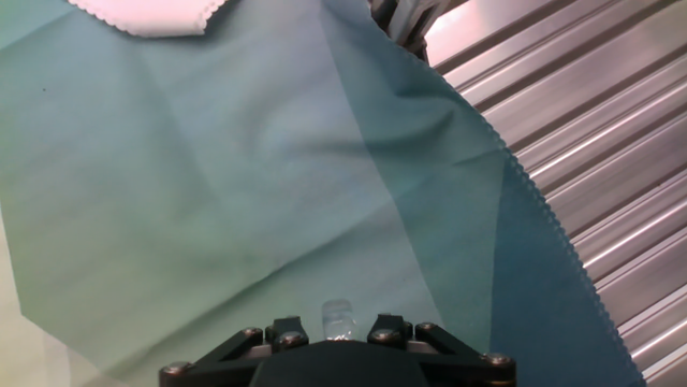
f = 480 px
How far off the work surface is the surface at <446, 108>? 0.029 m
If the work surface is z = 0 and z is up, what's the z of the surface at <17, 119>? 0.000 m
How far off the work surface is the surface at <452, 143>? 0.015 m
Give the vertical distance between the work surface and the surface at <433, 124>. 0.017 m
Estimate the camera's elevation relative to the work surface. 0.359 m
